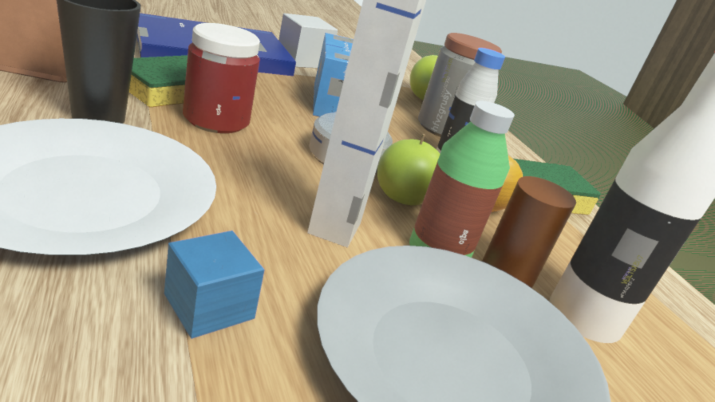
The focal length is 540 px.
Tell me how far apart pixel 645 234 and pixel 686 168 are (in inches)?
1.99

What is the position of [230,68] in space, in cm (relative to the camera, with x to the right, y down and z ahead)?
(-12.3, -12.7, 51.7)

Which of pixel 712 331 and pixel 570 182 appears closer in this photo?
pixel 712 331

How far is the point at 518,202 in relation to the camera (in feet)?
1.368

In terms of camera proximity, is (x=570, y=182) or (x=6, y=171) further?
(x=570, y=182)

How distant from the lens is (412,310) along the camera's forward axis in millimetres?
381

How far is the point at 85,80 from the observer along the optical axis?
47.7 centimetres

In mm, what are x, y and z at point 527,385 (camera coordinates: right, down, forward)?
(109, 119, 345)

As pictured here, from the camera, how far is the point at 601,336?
0.407 m

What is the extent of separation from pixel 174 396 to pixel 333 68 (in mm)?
440

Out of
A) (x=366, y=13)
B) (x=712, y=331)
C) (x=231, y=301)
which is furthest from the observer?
(x=712, y=331)

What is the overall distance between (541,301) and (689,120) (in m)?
0.156

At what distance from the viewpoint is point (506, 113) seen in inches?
15.73

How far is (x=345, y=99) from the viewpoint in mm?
380

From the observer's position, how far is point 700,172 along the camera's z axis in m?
0.340

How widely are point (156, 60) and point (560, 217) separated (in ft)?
1.537

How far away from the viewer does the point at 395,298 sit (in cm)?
38.4

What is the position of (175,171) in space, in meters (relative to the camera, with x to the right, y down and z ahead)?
(-0.153, -0.025, 0.451)

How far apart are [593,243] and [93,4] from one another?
479 mm

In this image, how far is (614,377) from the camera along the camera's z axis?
1.241 feet

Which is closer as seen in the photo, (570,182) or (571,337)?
(571,337)

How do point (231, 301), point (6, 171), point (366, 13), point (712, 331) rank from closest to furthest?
point (231, 301) → point (366, 13) → point (6, 171) → point (712, 331)

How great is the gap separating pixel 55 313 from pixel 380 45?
0.846 feet
